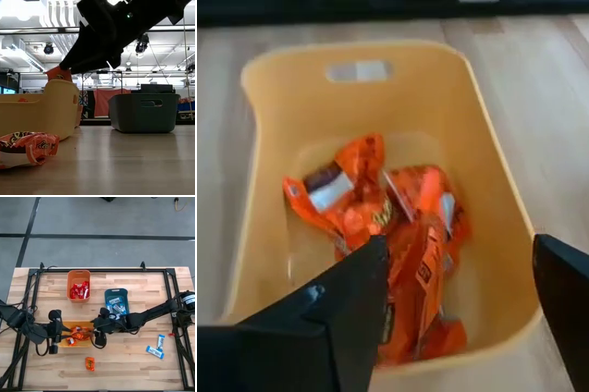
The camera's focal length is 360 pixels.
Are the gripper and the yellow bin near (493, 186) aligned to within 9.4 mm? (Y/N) N
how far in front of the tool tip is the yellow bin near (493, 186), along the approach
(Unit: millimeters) 87 mm
